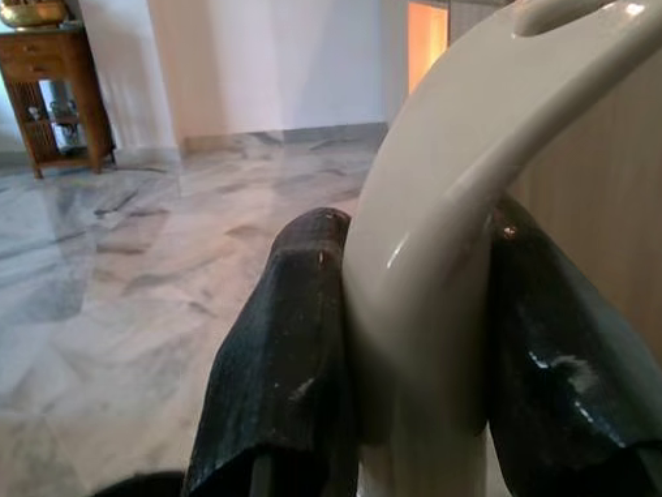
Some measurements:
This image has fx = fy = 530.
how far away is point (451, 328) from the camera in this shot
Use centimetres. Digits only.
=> 6.5
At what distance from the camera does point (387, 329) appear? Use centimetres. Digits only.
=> 6.5
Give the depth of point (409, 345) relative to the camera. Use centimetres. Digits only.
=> 6.5
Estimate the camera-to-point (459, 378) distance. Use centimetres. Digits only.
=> 6.8
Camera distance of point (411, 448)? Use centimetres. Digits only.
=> 7.4
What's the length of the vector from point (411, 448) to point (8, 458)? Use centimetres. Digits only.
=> 124.7
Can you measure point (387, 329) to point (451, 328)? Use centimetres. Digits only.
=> 0.8
